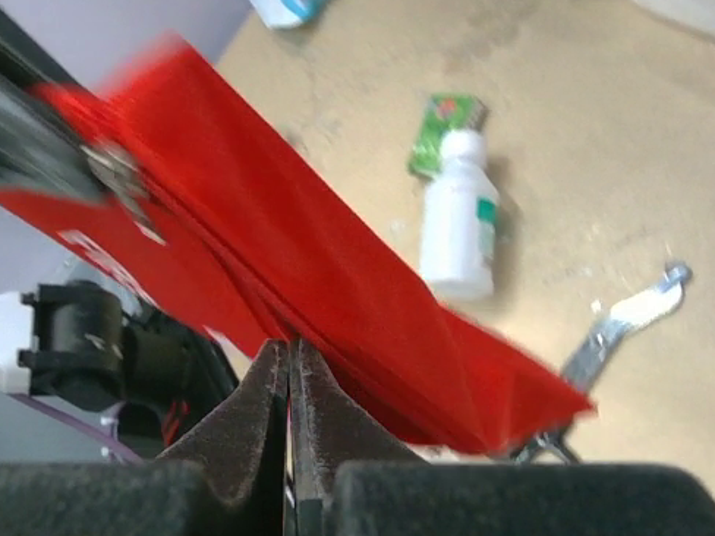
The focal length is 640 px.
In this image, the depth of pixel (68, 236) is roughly 17.1 cm.
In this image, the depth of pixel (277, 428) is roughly 9.1 cm.
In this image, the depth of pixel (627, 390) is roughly 34.1 cm.
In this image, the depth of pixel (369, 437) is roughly 8.8 cm.
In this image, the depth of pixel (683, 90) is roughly 36.8 cm.
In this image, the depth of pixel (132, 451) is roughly 56.6 cm.
